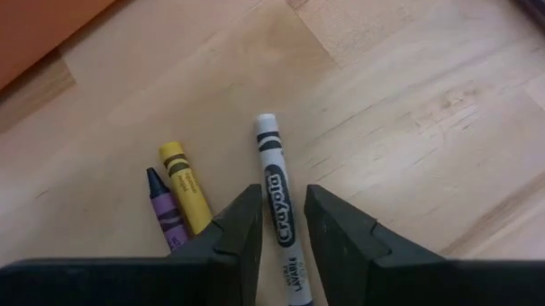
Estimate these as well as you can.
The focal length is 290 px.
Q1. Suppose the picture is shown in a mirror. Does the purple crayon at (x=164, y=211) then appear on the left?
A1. No.

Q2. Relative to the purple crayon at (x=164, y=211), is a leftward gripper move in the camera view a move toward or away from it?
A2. Toward.

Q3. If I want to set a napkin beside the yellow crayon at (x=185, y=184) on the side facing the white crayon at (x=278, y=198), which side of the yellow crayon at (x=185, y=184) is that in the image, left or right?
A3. Right.

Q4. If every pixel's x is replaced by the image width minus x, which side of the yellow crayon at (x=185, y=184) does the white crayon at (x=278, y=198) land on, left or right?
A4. Left.

